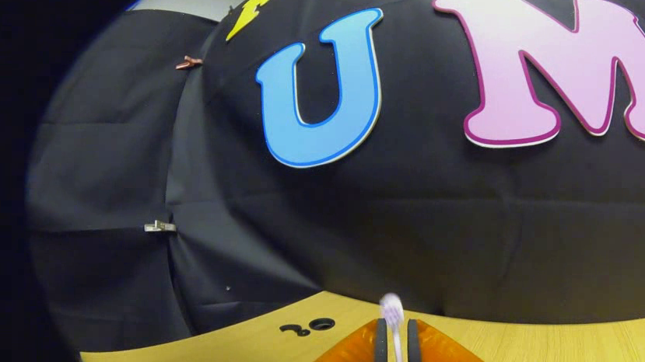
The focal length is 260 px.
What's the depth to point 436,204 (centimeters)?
32.5 cm.

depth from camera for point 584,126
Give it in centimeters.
16.4 cm.

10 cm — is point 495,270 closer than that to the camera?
No.

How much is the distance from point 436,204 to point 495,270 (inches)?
5.8 in.

